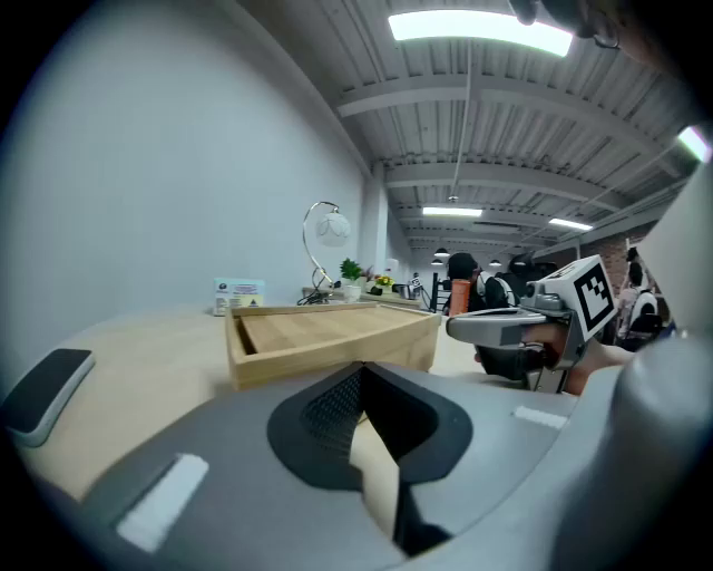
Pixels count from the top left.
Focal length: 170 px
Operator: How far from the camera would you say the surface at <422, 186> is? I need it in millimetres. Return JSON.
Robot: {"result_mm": 3360}
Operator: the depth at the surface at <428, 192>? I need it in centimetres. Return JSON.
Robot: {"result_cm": 353.7}
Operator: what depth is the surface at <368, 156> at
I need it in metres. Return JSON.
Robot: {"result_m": 2.487}
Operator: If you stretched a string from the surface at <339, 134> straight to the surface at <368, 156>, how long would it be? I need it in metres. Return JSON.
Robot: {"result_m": 0.903}
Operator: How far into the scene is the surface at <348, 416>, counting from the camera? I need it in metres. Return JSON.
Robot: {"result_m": 0.087}
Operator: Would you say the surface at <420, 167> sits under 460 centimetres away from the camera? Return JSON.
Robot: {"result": true}
